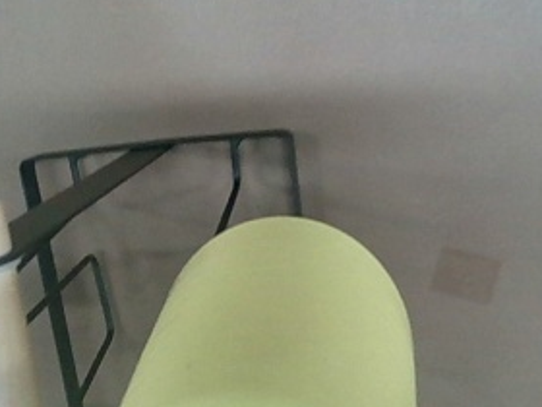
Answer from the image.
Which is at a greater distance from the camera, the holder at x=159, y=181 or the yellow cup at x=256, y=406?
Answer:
The holder, it's more distant.
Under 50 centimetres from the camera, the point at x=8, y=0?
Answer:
yes
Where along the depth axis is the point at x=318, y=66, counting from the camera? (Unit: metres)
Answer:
Maybe 0.343 metres.
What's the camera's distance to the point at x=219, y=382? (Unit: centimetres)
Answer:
It's 12.5 centimetres away.
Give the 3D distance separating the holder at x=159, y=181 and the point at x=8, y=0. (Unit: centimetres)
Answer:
Looks like 10.8 centimetres.
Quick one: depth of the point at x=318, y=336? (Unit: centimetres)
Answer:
Close to 13.9 centimetres.
